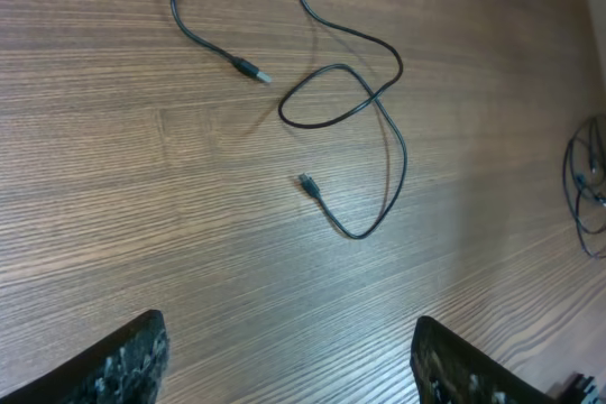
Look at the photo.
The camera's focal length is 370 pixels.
1. quick check: the smaller plug @ 310,186 left or right of the tool tip
right
2. Give me the range from the camera to the smaller plug @ 310,186. [m] Round it.
0.32
